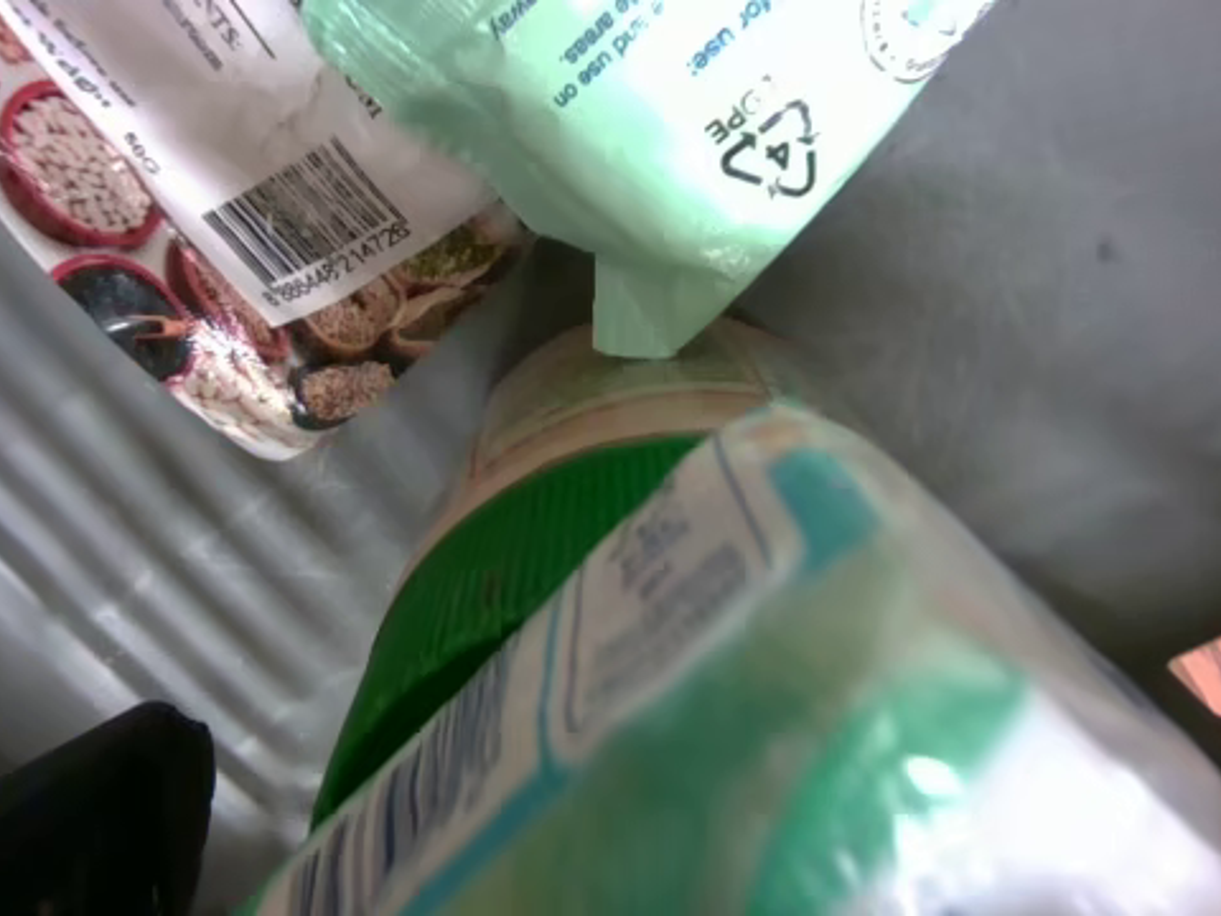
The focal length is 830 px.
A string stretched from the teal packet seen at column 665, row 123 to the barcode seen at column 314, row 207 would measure 0.05 m.
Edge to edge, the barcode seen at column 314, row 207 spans 0.01 m.
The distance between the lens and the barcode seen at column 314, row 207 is 0.10 m.
